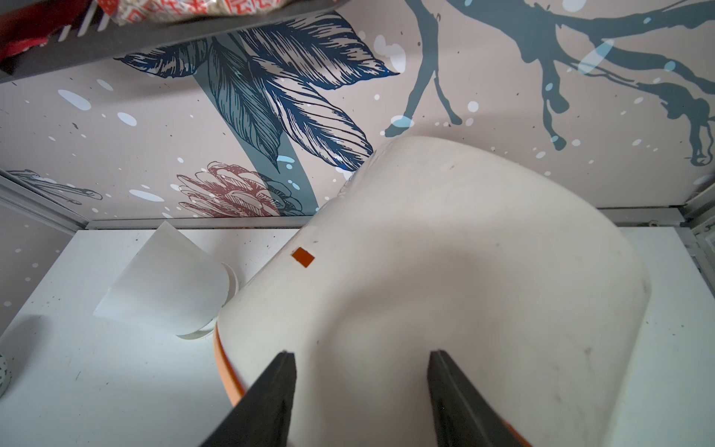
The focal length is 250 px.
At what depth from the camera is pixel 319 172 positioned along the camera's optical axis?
42.2cm

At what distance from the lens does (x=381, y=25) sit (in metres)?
0.25

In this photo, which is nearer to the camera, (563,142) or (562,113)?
(562,113)

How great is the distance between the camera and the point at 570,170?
0.36 meters

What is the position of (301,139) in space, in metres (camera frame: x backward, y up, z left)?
(-0.376, 0.113, 0.086)

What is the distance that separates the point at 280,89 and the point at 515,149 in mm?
323

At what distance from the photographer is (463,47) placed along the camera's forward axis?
0.852 ft

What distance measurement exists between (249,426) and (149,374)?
0.46 m

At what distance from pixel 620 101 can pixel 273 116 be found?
42.2 centimetres

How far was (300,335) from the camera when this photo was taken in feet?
0.39

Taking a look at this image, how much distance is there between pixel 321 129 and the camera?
1.175ft

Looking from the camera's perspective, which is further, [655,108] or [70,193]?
[70,193]

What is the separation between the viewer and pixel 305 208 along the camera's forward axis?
1.603 feet

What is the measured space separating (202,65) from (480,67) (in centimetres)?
32.3

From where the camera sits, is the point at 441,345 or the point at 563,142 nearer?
the point at 441,345

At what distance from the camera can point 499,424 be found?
0.07 meters

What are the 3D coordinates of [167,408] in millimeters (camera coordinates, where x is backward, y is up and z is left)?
(-350, -244, 267)

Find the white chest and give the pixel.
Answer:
(463,251)
